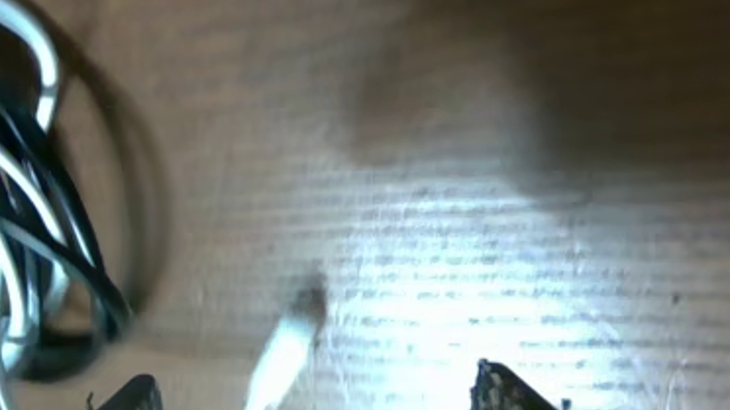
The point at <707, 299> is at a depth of 12.1 cm.
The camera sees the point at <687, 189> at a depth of 11.6 cm.
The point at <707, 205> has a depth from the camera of 11.6 cm.
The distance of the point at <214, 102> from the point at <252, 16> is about 2.1 cm.
